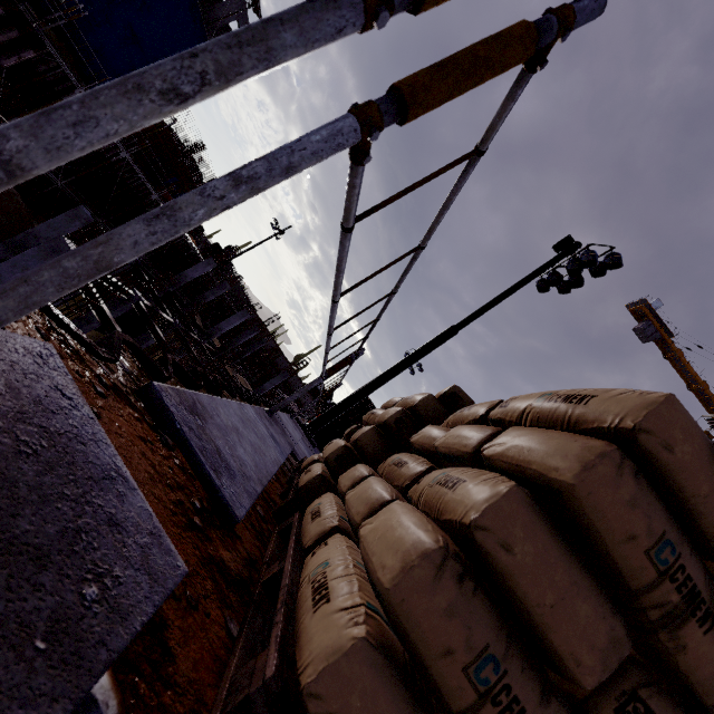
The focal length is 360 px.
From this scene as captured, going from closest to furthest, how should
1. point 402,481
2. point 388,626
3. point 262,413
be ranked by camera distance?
point 388,626 < point 402,481 < point 262,413

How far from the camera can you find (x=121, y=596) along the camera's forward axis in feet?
1.86

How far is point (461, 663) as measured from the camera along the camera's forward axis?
63cm

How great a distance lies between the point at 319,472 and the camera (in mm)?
2055

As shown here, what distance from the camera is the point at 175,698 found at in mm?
614

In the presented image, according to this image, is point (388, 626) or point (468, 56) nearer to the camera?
point (468, 56)

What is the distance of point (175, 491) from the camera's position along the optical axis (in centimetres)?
107

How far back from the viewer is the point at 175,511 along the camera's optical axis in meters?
1.00

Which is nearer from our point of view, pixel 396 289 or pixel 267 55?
pixel 267 55

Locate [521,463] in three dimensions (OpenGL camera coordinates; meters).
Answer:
(0.39, -0.25, -0.85)

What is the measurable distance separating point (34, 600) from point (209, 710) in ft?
1.46

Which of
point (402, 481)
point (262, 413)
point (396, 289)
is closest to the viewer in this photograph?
point (402, 481)

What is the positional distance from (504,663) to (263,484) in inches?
59.4

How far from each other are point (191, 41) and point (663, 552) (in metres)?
31.4

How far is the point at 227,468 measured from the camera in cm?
151

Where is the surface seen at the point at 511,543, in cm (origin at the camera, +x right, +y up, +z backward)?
(30, -36, -69)

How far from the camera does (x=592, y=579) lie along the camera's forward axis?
27.2 inches

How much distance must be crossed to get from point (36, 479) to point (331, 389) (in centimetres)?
741

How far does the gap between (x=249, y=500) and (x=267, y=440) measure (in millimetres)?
1490

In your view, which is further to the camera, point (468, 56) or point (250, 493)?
point (250, 493)

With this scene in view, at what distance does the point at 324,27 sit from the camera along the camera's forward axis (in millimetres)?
477

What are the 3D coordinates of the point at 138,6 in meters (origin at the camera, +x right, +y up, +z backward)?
(-11.77, 18.93, -19.27)

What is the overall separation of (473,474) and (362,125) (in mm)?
807
